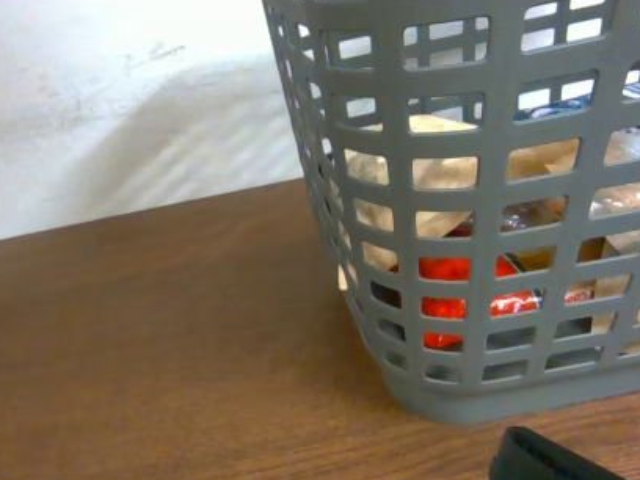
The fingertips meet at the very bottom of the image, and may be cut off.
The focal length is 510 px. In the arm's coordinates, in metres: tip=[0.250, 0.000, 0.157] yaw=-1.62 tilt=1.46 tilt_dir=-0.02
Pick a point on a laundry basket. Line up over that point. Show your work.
Laundry basket: at (520, 60)
Going straight down, the gripper lands: below the image
Gap right in the image ≈ 0.095 m
Gap up in the image ≈ 0.108 m
Image right, in the arm's axes = (cos(yaw), sin(yaw)) = (cos(-1.62), sin(-1.62)) = (-0.049, -0.999)
Image up, in the arm's axes = (-sin(yaw), cos(yaw)) = (0.999, -0.049)
Move = gap right × image right + gap up × image up = 0.095 × (-0.049, -0.999) + 0.108 × (0.999, -0.049) = (0.103, -0.100) m
Target = tip + move = (0.250, 0.000) + (0.103, -0.100) = (0.353, -0.100) m
Distance to move = √(0.103² + (-0.100)²) = 0.144 m
Lined up already (within 0.02 m)? 0.144 ≥ 0.02, so no
